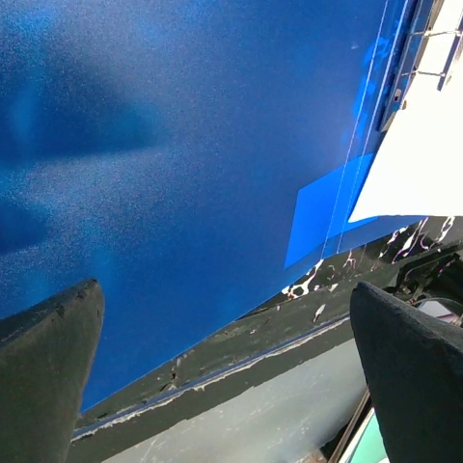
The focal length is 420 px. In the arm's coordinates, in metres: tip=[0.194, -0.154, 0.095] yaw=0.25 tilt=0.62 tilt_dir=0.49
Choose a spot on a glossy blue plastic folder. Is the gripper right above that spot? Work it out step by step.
Glossy blue plastic folder: at (129, 140)
Where the gripper would land: (130, 179)
Error right in the image ≈ 0.003 m
Error up in the image ≈ 0.019 m
Image right, in the arm's axes = (cos(yaw), sin(yaw)) = (cos(0.25), sin(0.25)) = (0.969, 0.247)
Image up, in the arm's axes = (-sin(yaw), cos(yaw)) = (-0.247, 0.969)
Move = error right × image right + error up × image up = 0.003 × (0.969, 0.247) + 0.019 × (-0.247, 0.969) = (-0.002, 0.019) m
Goal = tip + move = (0.194, -0.154) + (-0.002, 0.019) = (0.192, -0.135) m
Length of the move = √((-0.002)² + 0.019²) = 0.019 m
Lined up (within 0.02 m)? 0.019 < 0.02, so yes
